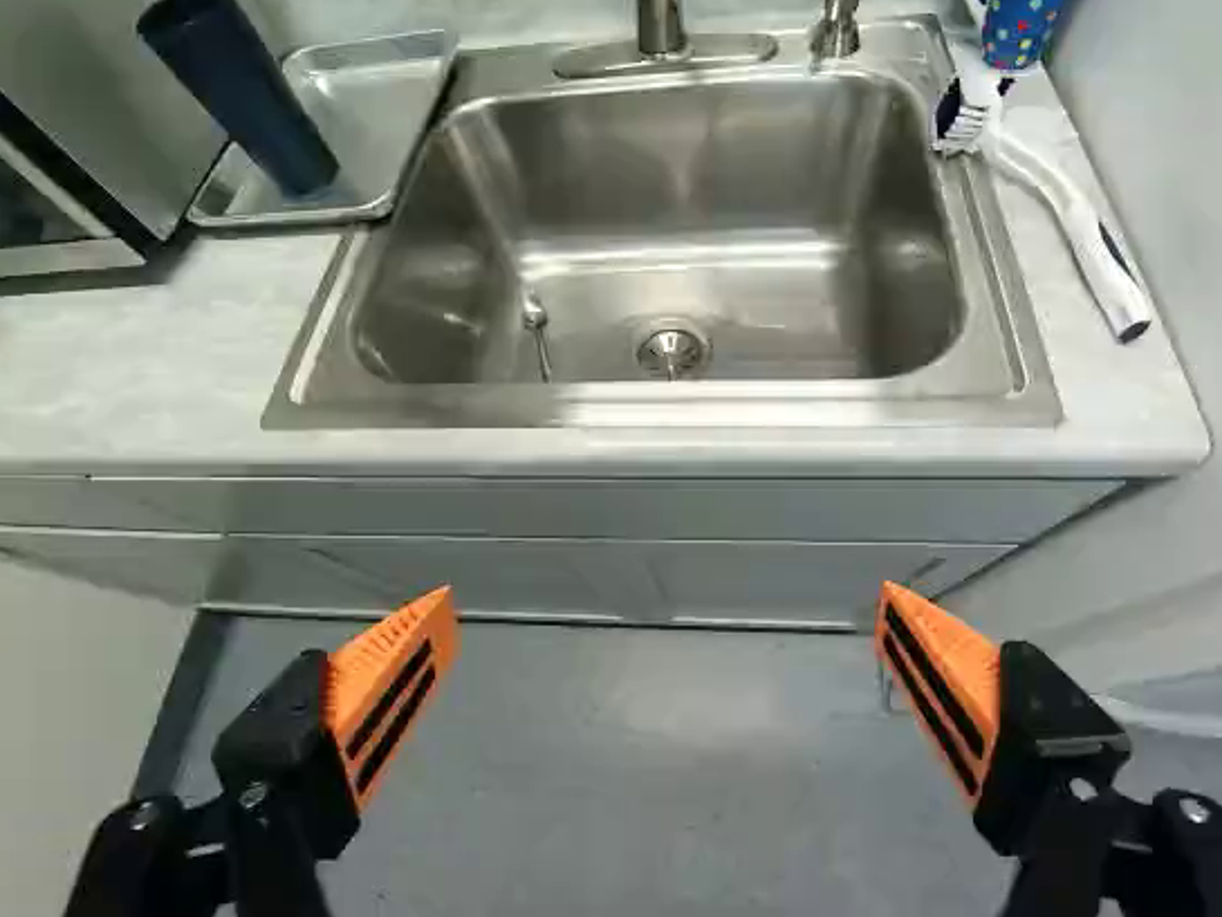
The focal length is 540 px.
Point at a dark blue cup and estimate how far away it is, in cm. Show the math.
Location: (238, 86)
Opposite edges: (213, 118), (276, 64)
Size in pixels = sqrt((276 - 213)**2 + (118 - 64)**2) = 83 px
Actual size ~ 7.8 cm
Depth = focal length * actual size / size in pixels = 540 * 7.8 / 83 = 50.7 cm
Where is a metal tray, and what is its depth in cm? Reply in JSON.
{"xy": [411, 119], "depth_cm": 62.2}
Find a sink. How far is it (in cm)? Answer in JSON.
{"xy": [689, 187], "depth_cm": 70.6}
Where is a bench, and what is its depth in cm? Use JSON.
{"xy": [126, 377], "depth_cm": 50.0}
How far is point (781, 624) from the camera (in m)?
1.065
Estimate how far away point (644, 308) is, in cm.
74.8
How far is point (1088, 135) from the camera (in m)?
0.506
